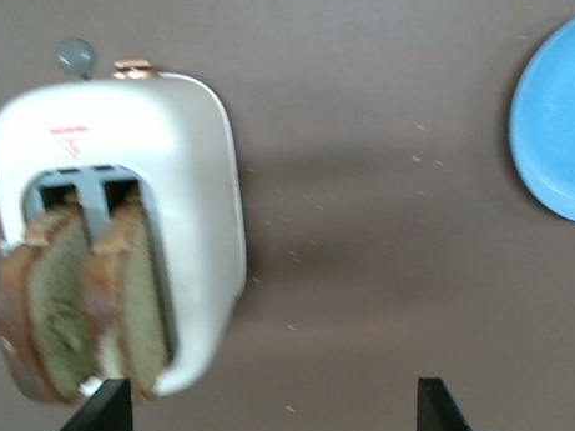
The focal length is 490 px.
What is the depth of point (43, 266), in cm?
26.7
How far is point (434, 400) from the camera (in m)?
0.132
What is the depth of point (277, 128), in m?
0.450
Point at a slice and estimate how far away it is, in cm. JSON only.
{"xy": [41, 321], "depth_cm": 26.2}
